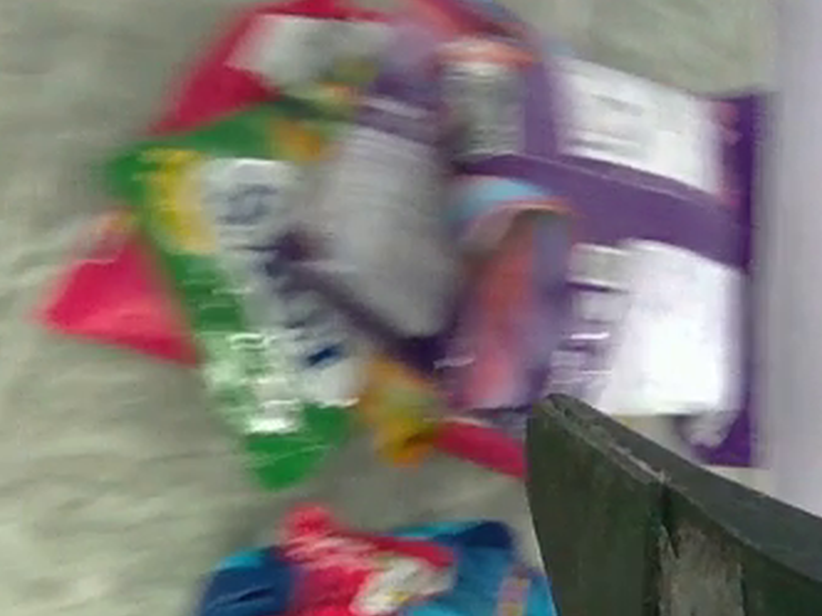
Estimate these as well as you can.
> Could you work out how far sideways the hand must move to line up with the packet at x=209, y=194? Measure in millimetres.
Best guess: 21 millimetres left.
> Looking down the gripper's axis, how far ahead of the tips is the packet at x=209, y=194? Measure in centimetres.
About 17.2 centimetres, forward only.
